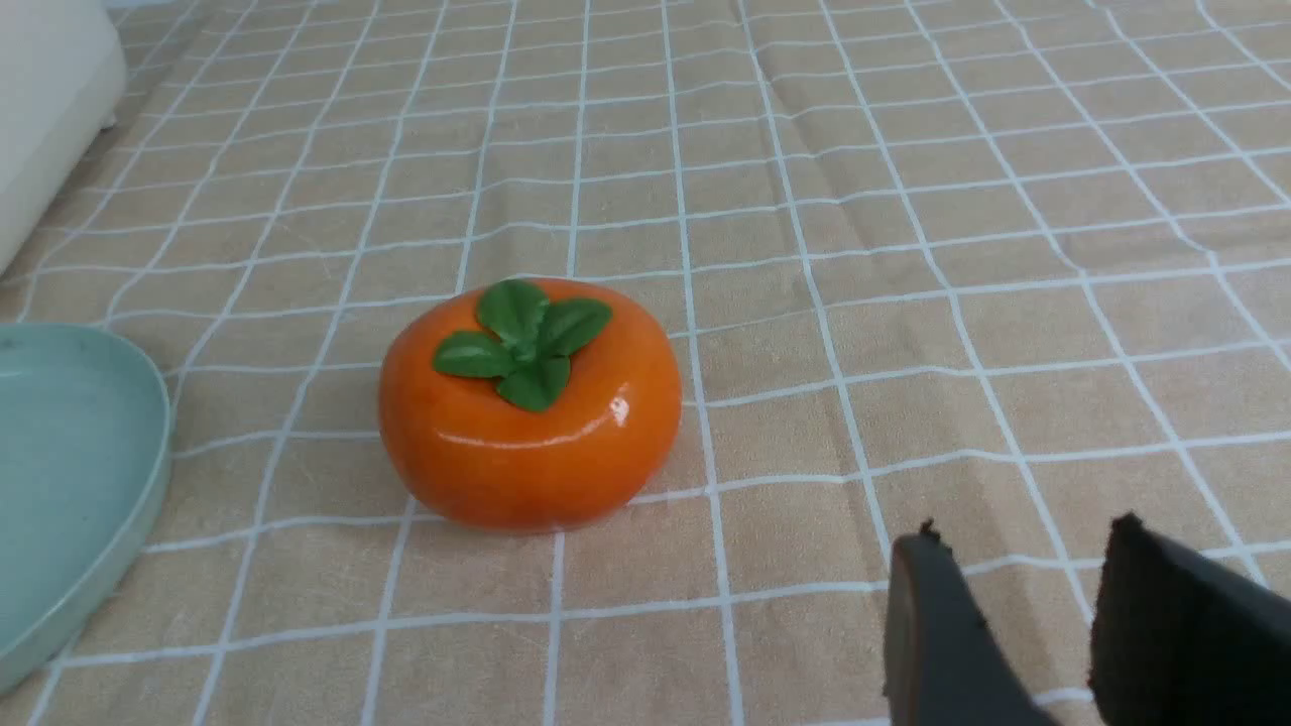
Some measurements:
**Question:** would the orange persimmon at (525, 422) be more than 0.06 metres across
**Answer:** yes

